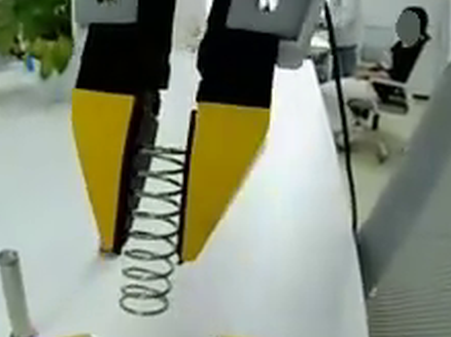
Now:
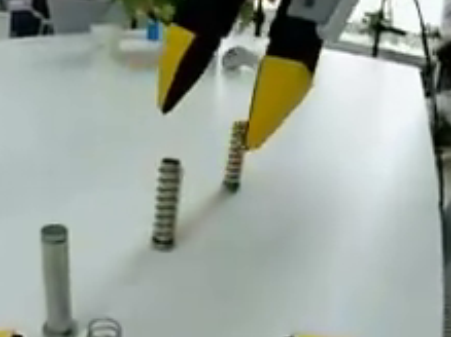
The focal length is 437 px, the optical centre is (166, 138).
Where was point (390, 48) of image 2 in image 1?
hidden
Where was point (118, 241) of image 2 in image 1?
out of view
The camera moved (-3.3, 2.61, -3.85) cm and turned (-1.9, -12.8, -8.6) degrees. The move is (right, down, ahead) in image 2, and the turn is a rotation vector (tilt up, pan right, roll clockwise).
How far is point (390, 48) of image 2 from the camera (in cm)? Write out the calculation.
Match in image 1: hidden, so can't triangulate
Depth by eye ≈ 350.5 cm
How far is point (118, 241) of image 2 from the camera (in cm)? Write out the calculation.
Match in image 1: out of view, so can't triangulate
Depth by eye ≈ 27.7 cm
